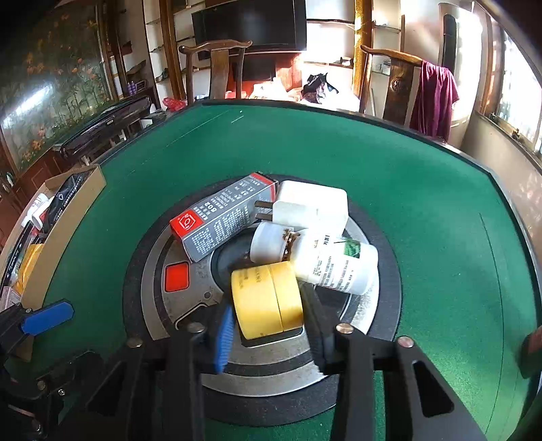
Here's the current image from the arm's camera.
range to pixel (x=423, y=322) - 0.112 m
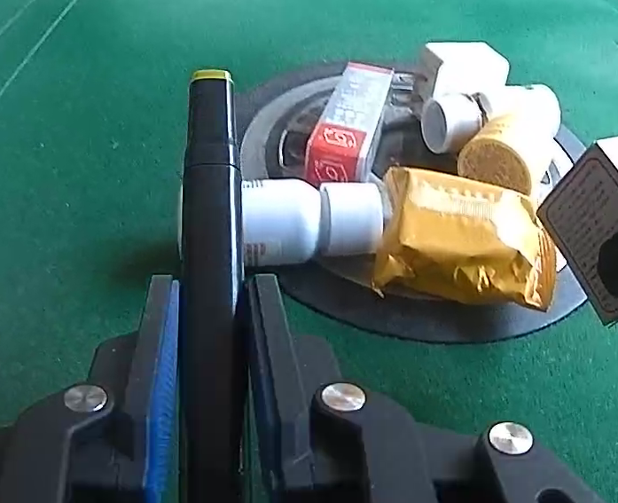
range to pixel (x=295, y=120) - 0.306 m
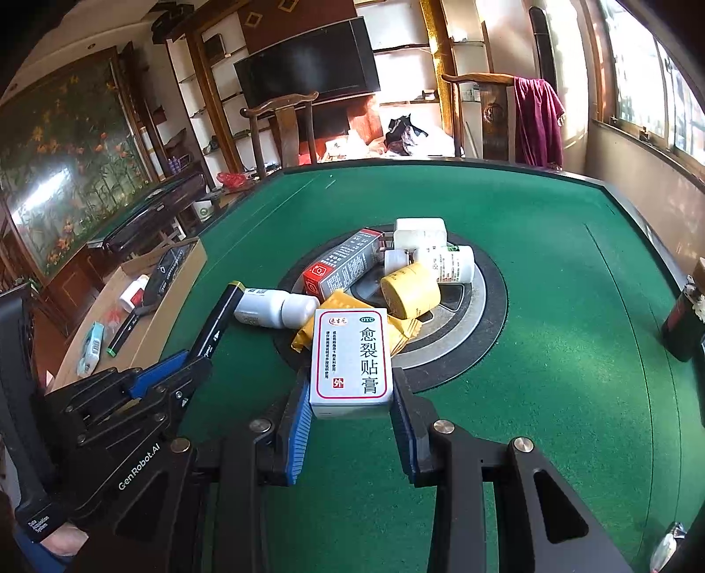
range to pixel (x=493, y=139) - 0.874 m
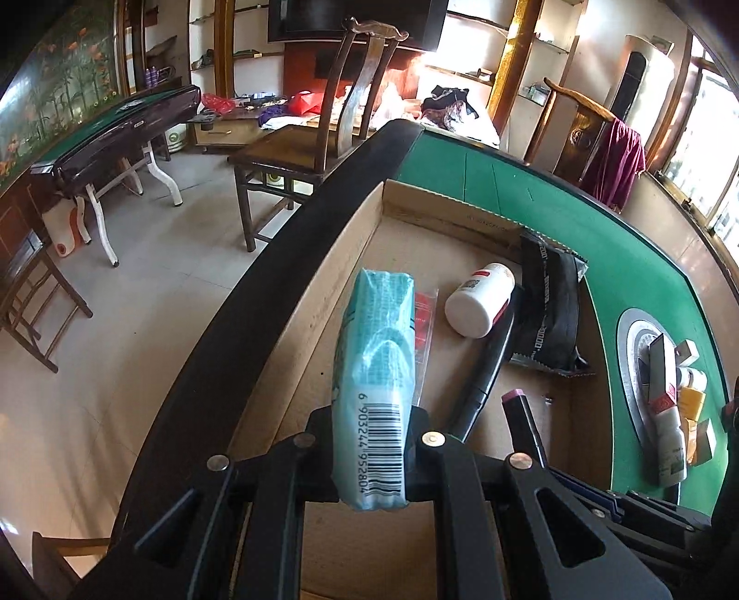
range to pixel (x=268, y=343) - 0.170 m
